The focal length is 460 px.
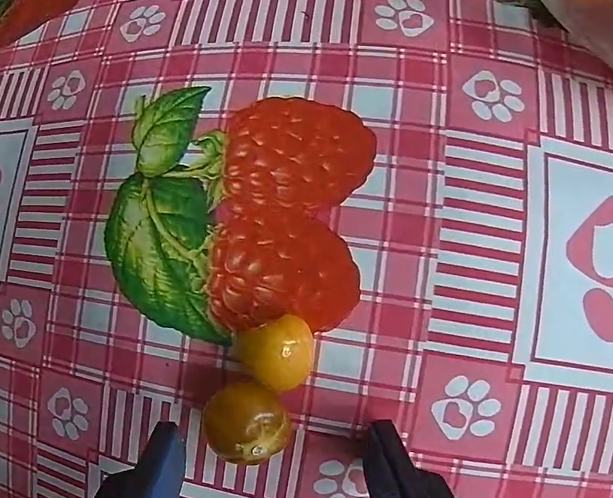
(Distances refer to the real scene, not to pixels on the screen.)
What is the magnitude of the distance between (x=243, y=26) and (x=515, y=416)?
15.3 centimetres

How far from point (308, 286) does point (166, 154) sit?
65 mm

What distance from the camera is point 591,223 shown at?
121 mm

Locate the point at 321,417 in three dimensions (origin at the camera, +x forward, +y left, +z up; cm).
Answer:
(12.4, -0.5, -4.7)

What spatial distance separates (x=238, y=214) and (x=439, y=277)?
0.062 metres

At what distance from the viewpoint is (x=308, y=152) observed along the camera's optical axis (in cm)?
13.9

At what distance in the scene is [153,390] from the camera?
13.4 cm

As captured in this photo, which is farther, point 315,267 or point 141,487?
point 315,267

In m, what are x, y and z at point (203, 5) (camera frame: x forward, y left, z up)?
(0.156, 0.037, 0.094)

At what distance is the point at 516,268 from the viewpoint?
12.2cm

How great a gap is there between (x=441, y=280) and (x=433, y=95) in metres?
0.057

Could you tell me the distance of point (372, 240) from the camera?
13.1 cm

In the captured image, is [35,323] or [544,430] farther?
[35,323]

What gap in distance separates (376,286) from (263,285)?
33mm

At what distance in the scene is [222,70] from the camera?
0.149 m

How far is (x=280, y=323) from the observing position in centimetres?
11.7

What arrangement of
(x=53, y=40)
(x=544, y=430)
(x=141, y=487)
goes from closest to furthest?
(x=141, y=487) < (x=544, y=430) < (x=53, y=40)

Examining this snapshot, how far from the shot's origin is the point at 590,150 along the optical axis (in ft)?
0.408

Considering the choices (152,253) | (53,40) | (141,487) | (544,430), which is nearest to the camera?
(141,487)

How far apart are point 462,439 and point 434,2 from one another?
141 millimetres

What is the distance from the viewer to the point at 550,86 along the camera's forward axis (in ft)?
0.425

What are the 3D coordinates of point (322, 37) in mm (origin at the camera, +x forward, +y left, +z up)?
(146, -6, 72)
